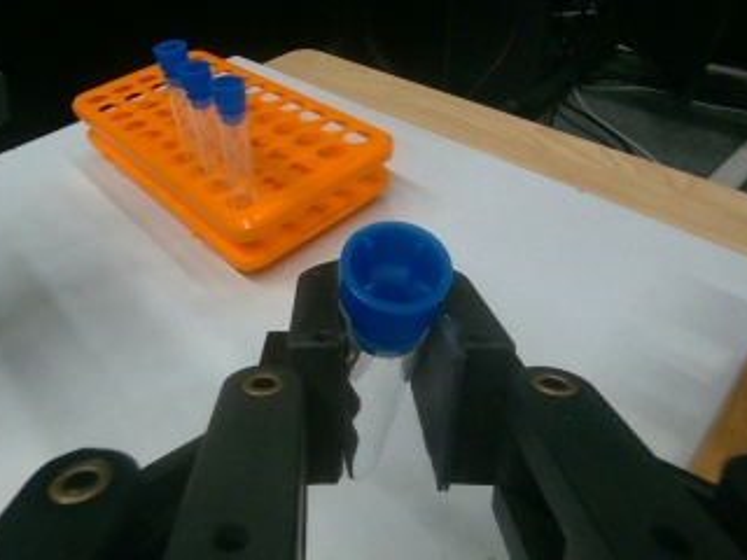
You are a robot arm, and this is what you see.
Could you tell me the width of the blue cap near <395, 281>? Somewhere near 1.7 cm.
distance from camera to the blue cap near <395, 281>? Estimated at 8.6 cm.
